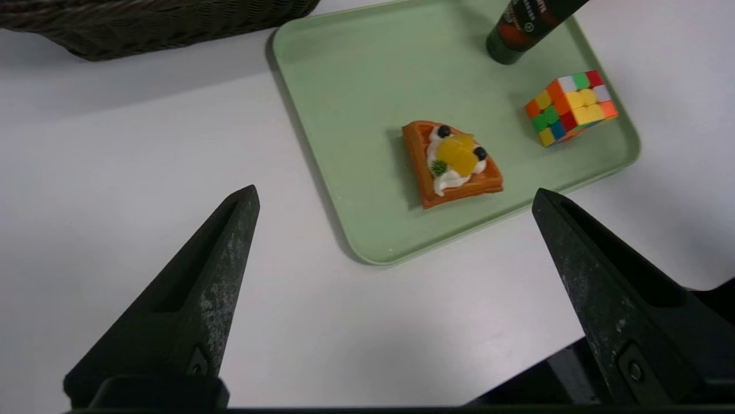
how far away is the waffle wedge @ x=453, y=163 from the camera in this shot
Report lengths in cm. -> 33.2 centimeters.
Depth to the tray @ x=356, y=87, please. Report lengths in cm. -> 38.7 centimeters.
i need the depth for the surface at x=623, y=288
Report lengths in cm. -> 7.9 centimeters.
Need depth of the surface at x=483, y=226 from the camera. Report lengths in cm. -> 36.6 centimeters.
How far off is the tray @ x=356, y=87 from the waffle wedge @ x=453, y=163? Report lengths in cm. -> 13.5 centimeters.
So how far away from us is the surface at x=398, y=340 in this picture? Report lengths in cm. -> 33.4 centimeters.
Not the pixel distance, the real one: how far is the surface at x=86, y=260 from the surface at x=560, y=226? Report lengths in cm. -> 34.3 centimeters.
What's the camera's distance to the surface at x=560, y=226? Report lengths in cm. -> 10.5 centimeters.
